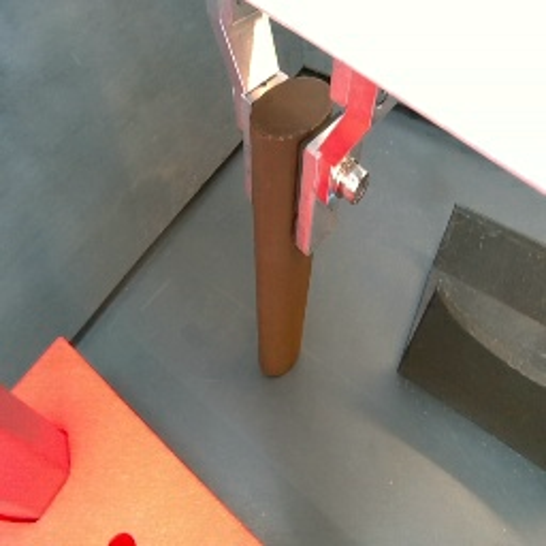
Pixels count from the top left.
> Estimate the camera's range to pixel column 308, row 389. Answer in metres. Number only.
0.231
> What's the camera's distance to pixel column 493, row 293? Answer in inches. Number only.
9.8
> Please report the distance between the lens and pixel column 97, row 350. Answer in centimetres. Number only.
25.1
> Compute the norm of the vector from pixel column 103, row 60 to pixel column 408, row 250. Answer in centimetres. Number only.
27.9
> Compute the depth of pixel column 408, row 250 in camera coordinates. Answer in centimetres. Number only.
28.3
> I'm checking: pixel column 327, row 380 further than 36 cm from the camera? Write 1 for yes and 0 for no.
0
